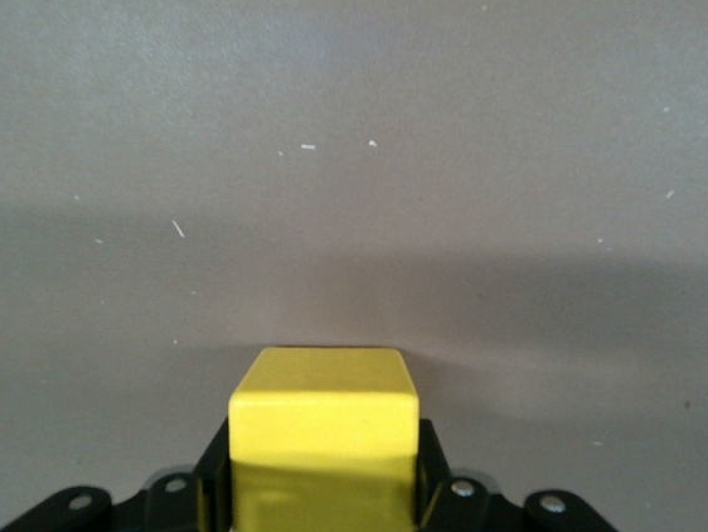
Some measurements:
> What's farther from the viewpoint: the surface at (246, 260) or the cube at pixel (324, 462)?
surface at (246, 260)
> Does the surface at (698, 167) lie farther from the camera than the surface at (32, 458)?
No
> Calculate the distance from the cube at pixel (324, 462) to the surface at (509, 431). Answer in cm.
8.3
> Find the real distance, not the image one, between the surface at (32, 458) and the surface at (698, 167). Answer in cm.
26.7
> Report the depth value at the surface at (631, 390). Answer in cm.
17.0
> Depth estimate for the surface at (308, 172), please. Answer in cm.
16.4
